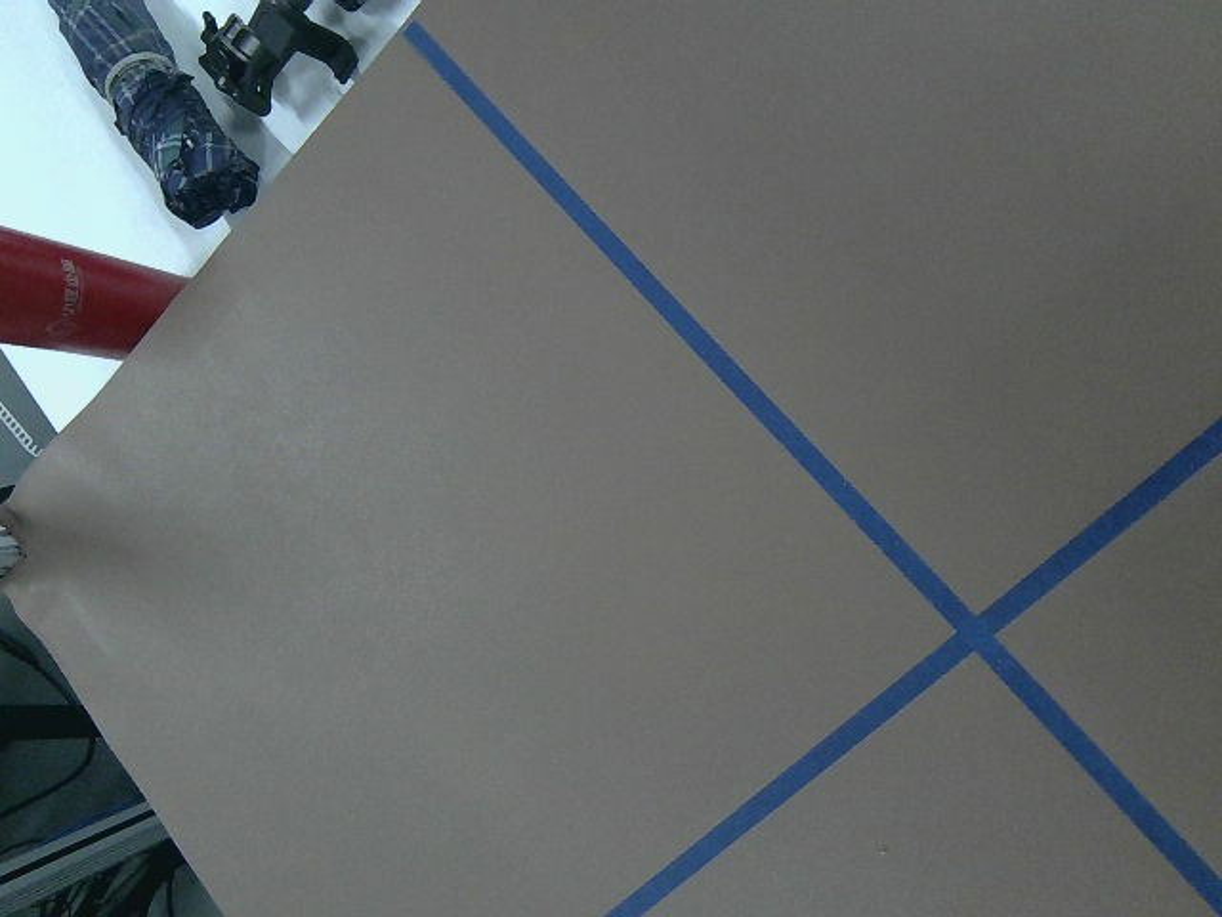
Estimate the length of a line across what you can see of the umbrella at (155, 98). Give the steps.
True span ≈ 5.5 cm
Edges: (117, 123), (189, 77)
Apparent span = √((189 - 117)² + (123 - 77)²) = 85 px
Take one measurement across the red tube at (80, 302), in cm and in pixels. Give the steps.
True span ≈ 5.9 cm
Edges: (68, 350), (94, 252)
Apparent span = √((94 - 68)² + (350 - 252)²) = 101 px
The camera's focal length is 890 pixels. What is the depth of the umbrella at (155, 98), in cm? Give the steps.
Distance = focal length × true span / apparent span = 890 × 5.5 / 85 = 57.6 cm
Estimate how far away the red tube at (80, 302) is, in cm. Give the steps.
Distance = focal length × true span / apparent span = 890 × 5.9 / 101 = 52.0 cm
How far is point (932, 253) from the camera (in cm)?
37.7
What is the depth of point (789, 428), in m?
0.394
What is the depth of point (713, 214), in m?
0.405
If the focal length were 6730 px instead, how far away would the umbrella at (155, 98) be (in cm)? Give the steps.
Distance = focal length × true span / apparent span = 6730 × 5.5 / 85 = 435.5 cm
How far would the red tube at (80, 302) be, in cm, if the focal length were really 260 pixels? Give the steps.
Distance = focal length × true span / apparent span = 260 × 5.9 / 101 = 15.2 cm
